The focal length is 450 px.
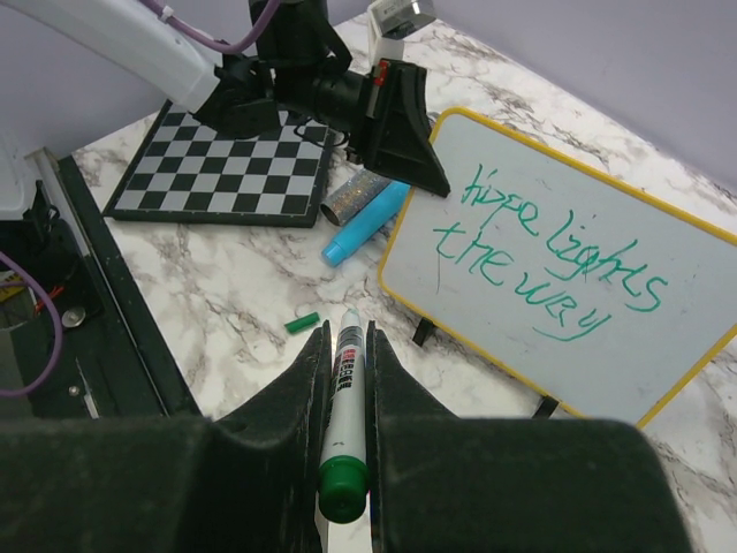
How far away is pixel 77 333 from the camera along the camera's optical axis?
56.3 cm

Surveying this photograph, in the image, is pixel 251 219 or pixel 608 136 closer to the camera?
pixel 251 219

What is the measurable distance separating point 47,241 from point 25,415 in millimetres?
209

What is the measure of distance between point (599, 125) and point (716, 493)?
1.674ft

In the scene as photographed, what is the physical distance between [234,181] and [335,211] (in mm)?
173

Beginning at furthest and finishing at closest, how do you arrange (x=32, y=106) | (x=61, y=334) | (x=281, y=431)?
(x=32, y=106), (x=61, y=334), (x=281, y=431)

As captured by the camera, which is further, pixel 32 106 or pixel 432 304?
pixel 32 106

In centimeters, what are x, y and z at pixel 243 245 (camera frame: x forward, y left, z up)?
(61.7, 17.5, 4.5)

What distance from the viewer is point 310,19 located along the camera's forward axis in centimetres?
38.4

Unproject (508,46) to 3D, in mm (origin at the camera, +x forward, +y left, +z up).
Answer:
(788, -241, 408)

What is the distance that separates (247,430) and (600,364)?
41.4cm

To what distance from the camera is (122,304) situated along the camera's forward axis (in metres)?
0.585

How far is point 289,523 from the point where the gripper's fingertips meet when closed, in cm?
8.7

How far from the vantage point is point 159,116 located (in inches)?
29.77

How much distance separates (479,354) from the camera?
50.4cm

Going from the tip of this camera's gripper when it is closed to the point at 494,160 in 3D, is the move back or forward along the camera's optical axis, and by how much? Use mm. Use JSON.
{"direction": "forward", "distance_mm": 256}

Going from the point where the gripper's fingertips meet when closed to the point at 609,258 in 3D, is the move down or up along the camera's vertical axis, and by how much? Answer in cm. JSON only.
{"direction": "up", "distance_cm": 3.7}

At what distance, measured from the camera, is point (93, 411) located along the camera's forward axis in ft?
1.655

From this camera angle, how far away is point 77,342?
1.827ft

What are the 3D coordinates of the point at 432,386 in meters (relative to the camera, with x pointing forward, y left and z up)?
(0.490, -0.066, -0.116)

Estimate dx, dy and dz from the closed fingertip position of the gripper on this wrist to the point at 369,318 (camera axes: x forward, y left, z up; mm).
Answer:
(392, -3, -28)

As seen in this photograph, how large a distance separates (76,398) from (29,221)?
0.208 meters

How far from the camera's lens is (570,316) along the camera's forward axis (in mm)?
414

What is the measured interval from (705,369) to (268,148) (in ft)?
2.052

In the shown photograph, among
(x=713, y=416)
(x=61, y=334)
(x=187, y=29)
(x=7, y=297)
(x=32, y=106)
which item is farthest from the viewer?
(x=32, y=106)

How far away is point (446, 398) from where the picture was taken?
0.482m

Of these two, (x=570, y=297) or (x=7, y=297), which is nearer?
(x=570, y=297)
